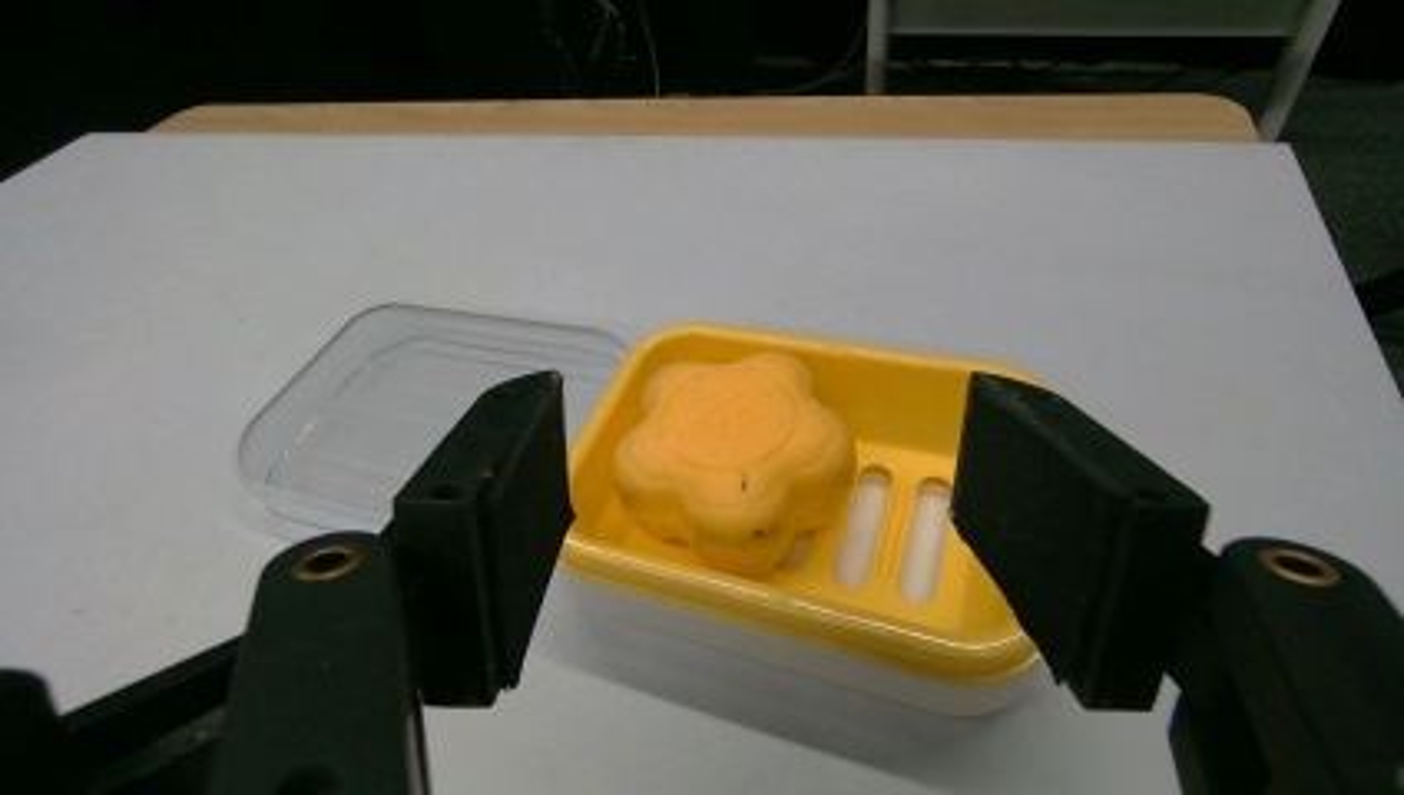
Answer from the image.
1. Determine the physical width of the flower-shaped soap. Tell me briefly.
Width-wise, the flower-shaped soap comes in at 6.0 cm.
2. distance from camera to the yellow soap dish? Use a full sentence.
Along the camera's viewing axis, the yellow soap dish is 15.8 cm out.
3. I want to know how far the yellow soap dish near (829, 624) is from the flower-shaped soap near (736, 455). Use a full sentence.
The yellow soap dish and the flower-shaped soap sit about 4.6 cm from each other.
4. Give me the range from the camera to the flower-shaped soap. Tell me briefly.
The depth of the flower-shaped soap is 18.1 cm.
